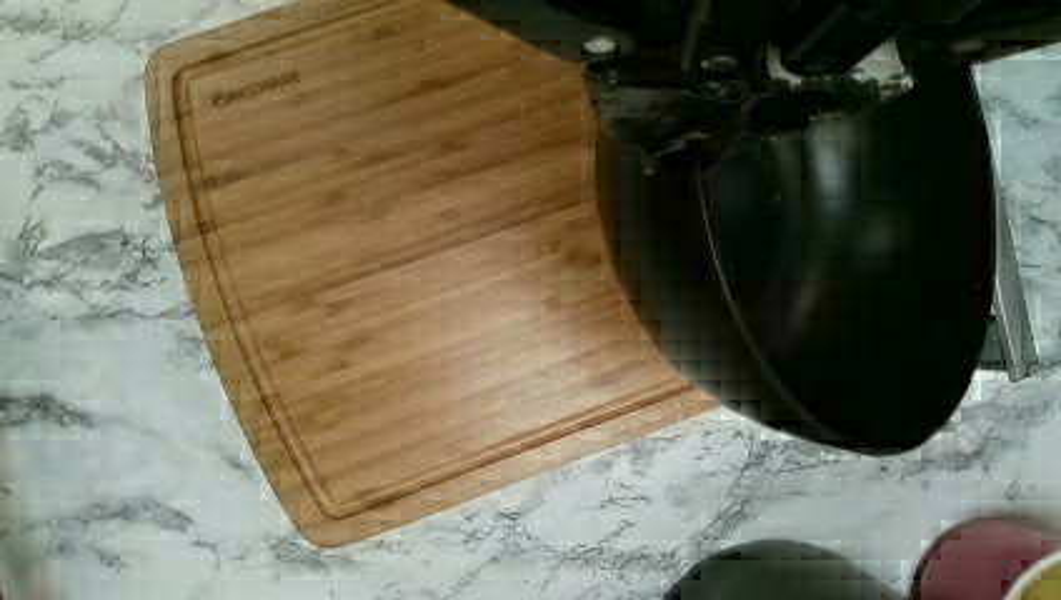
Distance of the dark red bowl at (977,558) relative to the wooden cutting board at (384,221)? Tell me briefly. Straight line: 380 mm.
